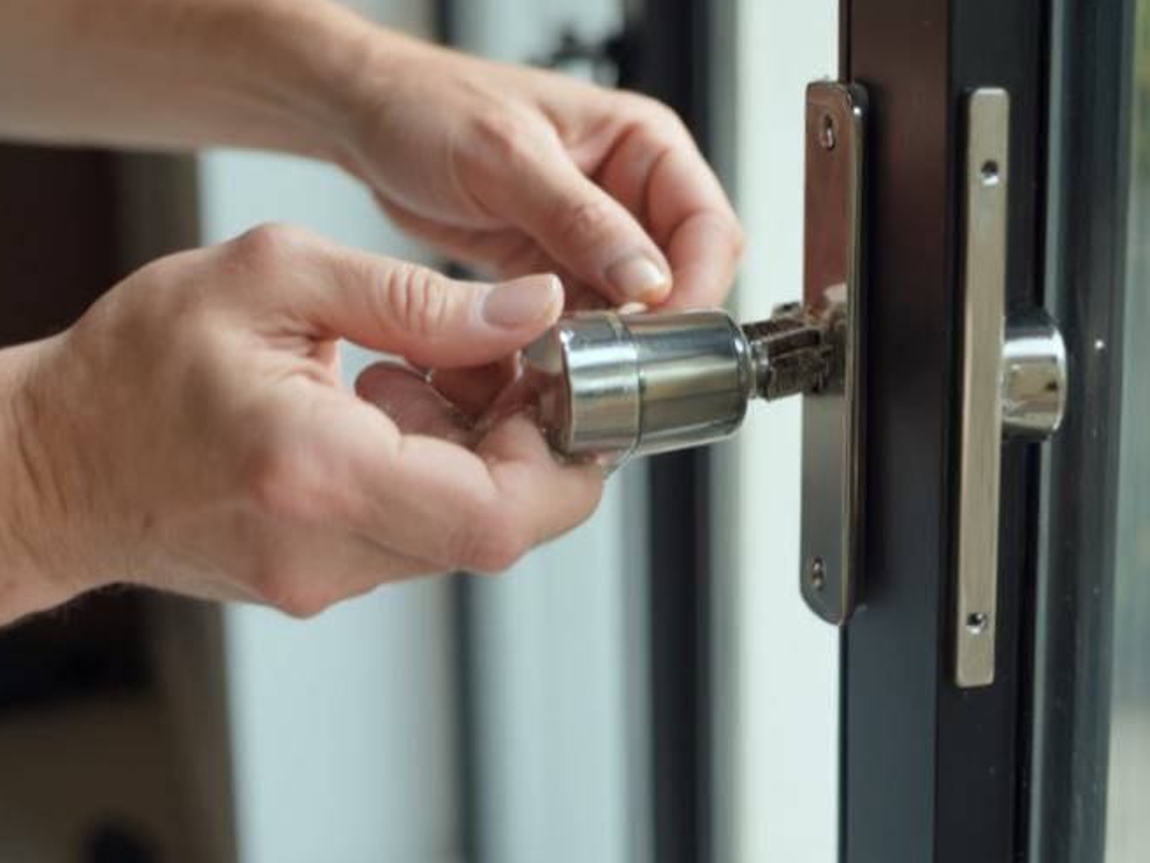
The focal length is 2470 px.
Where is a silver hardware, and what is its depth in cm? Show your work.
Pixel: (980, 384)
Endpoints: (975, 686), (985, 88)
Size in the image = √((985 − 975)² + (686 − 88)²) = 598 px
True size ≈ 15.9 cm
Distance from the camera = focal length × true size / size in the image = 2470 × 15.9 / 598 = 65.7 cm
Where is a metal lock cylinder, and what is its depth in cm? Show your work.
Pixel: (660, 378)
Endpoints: (531, 396), (822, 354)
Size in the image = √((822 − 531)² + (396 − 354)²) = 294 px
True size ≈ 8.1 cm
Distance from the camera = focal length × true size / size in the image = 2470 × 8.1 / 294 = 68.1 cm
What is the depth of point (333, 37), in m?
0.91
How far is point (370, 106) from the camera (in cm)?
88.9
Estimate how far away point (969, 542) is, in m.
0.67
